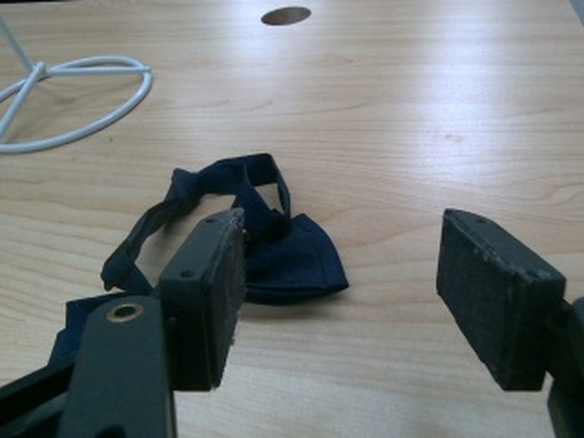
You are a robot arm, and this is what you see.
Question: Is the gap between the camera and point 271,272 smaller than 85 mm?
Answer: no

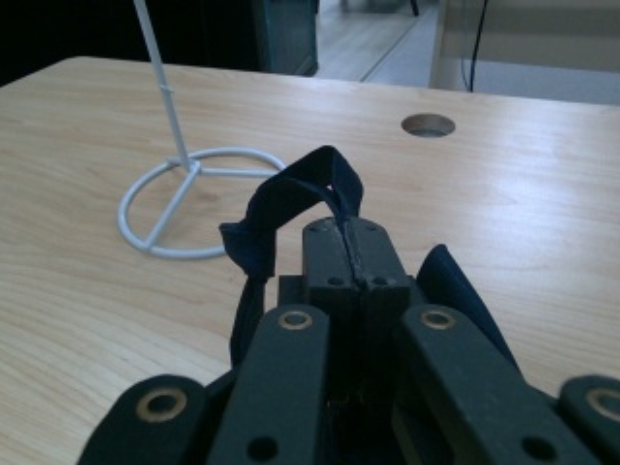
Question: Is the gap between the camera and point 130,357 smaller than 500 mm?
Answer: yes

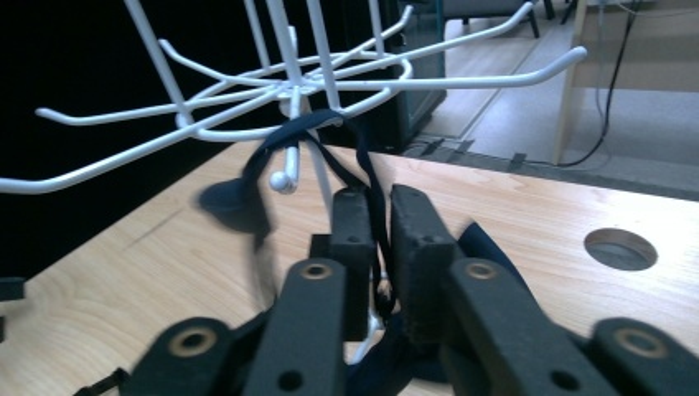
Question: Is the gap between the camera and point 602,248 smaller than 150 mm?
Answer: no

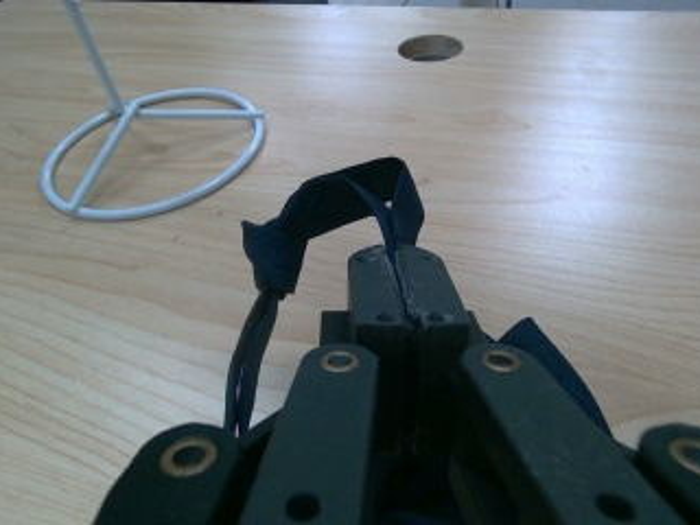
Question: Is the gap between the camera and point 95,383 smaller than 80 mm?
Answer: no

